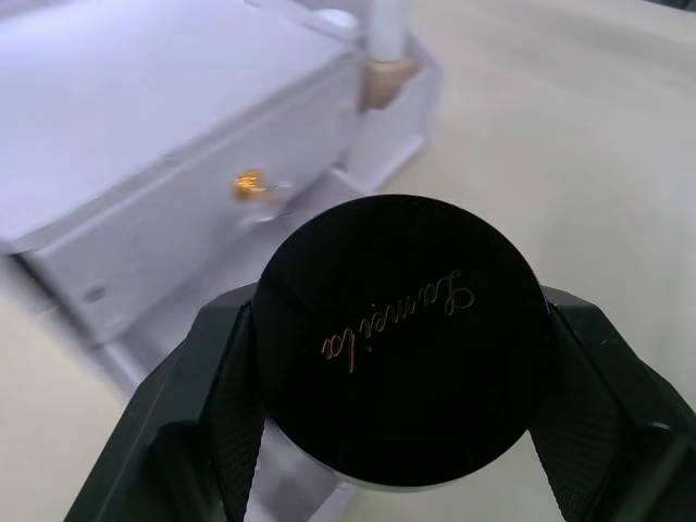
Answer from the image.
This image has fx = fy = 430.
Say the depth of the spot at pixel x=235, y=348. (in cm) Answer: Roughly 6.6 cm.
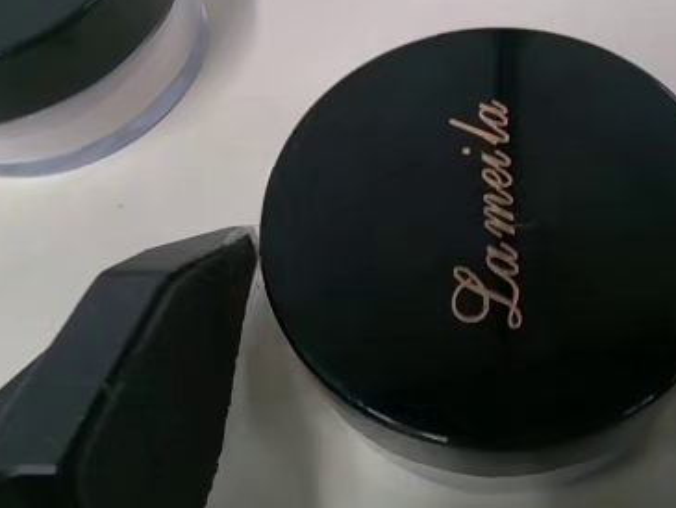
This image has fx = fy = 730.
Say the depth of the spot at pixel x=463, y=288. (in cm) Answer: Roughly 7.6 cm.
